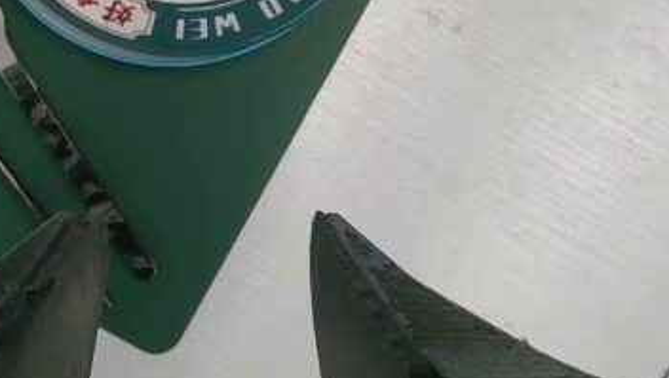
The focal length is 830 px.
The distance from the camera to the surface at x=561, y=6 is 43.5 centimetres.
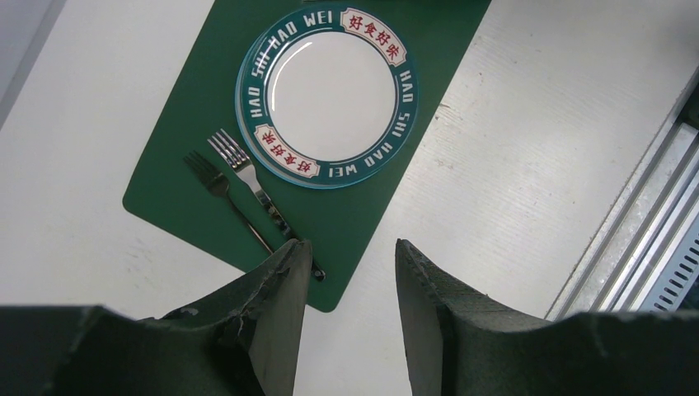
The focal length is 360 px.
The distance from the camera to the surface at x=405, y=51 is 39.2 centimetres.
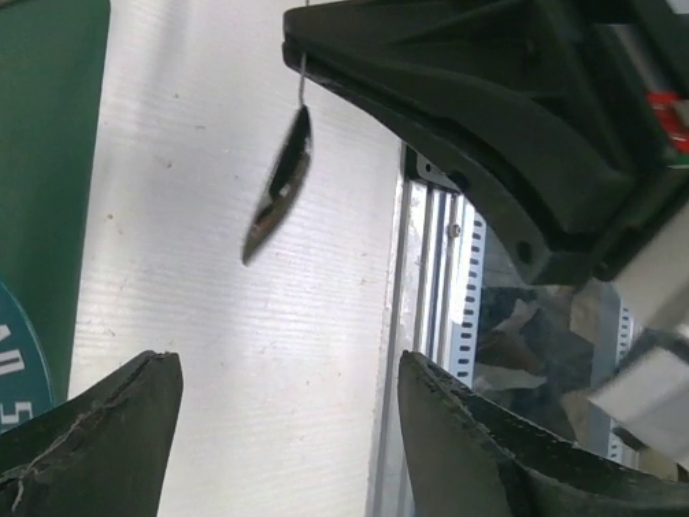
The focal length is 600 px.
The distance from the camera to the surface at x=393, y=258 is 44.9 centimetres.
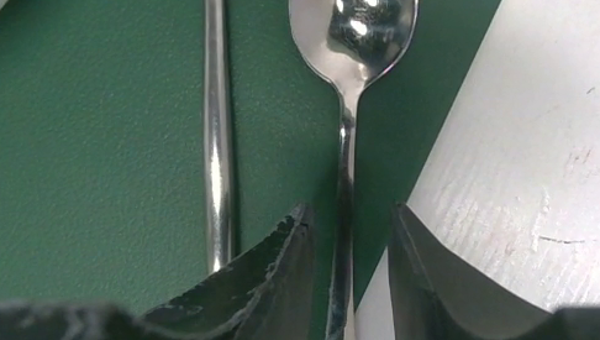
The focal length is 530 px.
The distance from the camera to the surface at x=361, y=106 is 15.9 centimetres.
